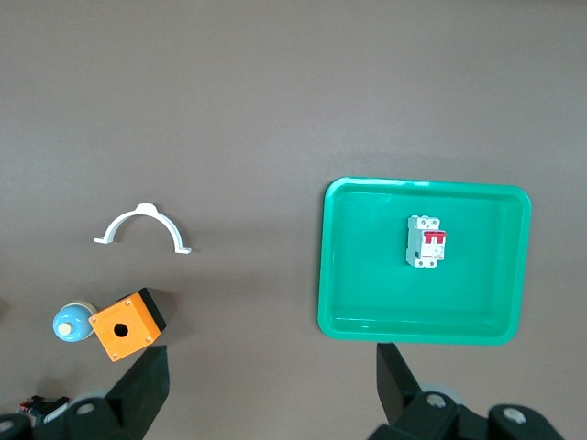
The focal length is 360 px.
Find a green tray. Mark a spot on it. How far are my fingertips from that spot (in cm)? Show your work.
Where the fingertips would meet: at (272, 350), depth ≈ 16.4 cm
Green tray: at (376, 298), depth ≈ 59.8 cm
Forward = object depth − fingertip depth = 59.8 − 16.4 = 43.4 cm
Right of the fingertips ≈ 14.7 cm
Down from the fingertips ≈ 7.0 cm
Distance = √(forward² + right² + down²) = √(43.4² + 14.7² + 7.0²) = 46.4 cm
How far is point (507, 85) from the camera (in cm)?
57.0
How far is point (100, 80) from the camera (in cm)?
55.8
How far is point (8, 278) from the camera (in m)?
0.584
